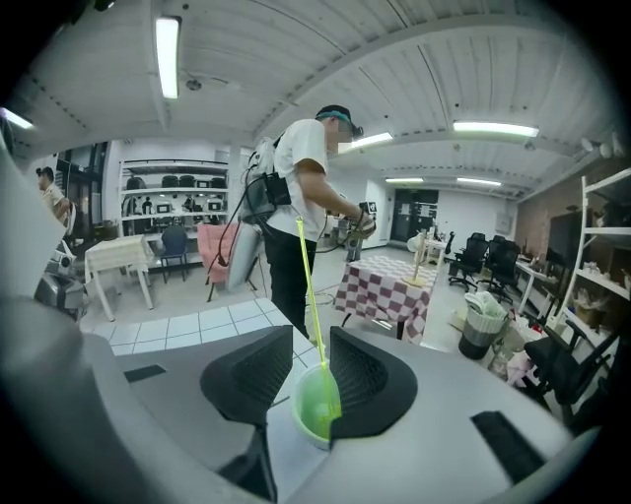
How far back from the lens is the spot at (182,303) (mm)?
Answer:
About 1401 millimetres
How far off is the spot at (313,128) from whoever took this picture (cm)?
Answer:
About 53.1 centimetres
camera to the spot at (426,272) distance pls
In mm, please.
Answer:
About 1084 millimetres
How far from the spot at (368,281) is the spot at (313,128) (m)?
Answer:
About 0.984 metres
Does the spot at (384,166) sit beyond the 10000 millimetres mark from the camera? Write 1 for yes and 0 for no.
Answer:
0
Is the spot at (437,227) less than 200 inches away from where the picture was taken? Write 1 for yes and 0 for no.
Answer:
1
